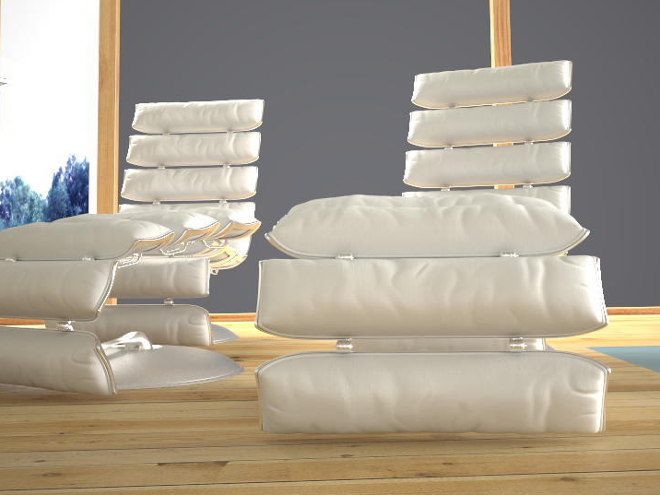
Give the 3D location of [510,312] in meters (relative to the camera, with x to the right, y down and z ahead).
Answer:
(0.29, 0.10, 1.30)

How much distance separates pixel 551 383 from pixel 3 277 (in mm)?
1257

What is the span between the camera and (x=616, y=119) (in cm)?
392

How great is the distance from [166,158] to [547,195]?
161cm

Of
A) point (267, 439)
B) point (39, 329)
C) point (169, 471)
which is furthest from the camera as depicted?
point (39, 329)

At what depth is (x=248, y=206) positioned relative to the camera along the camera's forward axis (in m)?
3.27

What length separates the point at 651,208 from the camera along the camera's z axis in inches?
154

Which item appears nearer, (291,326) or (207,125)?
(291,326)

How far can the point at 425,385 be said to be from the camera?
4.29 ft

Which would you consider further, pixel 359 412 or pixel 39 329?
pixel 39 329

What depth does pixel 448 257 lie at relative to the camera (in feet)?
4.69

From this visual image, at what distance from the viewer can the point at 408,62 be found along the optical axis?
388 centimetres

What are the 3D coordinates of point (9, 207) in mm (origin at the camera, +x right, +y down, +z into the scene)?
(-9939, -1245, 25611)

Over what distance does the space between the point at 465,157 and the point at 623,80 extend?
5.27ft

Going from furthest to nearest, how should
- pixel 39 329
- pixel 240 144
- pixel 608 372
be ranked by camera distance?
1. pixel 240 144
2. pixel 39 329
3. pixel 608 372

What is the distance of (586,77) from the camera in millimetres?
3910

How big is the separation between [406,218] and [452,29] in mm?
2683

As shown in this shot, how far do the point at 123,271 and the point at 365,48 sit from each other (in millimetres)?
1802

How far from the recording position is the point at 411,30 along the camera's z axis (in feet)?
12.7

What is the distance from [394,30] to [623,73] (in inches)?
44.9

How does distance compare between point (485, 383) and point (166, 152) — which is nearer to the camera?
point (485, 383)

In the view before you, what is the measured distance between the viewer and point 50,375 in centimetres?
179

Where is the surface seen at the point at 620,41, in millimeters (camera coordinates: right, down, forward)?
(1428, -1007, 3917)
